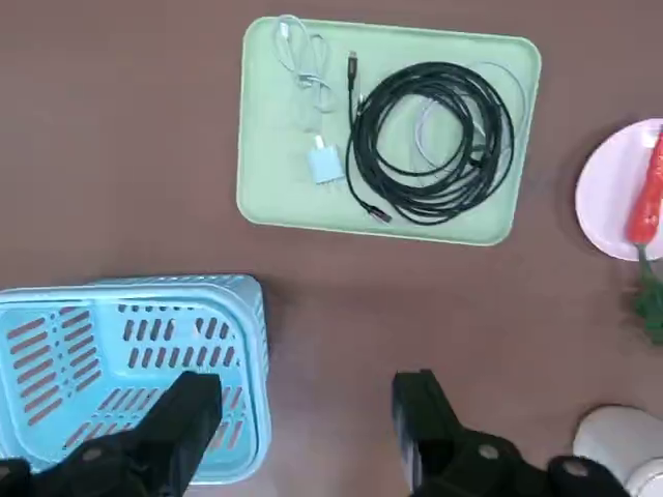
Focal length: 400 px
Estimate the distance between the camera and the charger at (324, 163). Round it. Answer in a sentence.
The camera sees the charger at (324, 163) at a depth of 54 centimetres.
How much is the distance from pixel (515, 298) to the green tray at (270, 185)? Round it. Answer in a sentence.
The 3D distance between pixel (515, 298) and the green tray at (270, 185) comes to 38 centimetres.
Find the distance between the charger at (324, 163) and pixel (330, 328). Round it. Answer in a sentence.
The actual distance between the charger at (324, 163) and pixel (330, 328) is close to 24 centimetres.
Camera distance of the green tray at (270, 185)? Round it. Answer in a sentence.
The camera's distance to the green tray at (270, 185) comes out to 55 centimetres.
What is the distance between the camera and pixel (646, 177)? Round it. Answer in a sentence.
Relative to the camera, pixel (646, 177) sits at a depth of 51 centimetres.
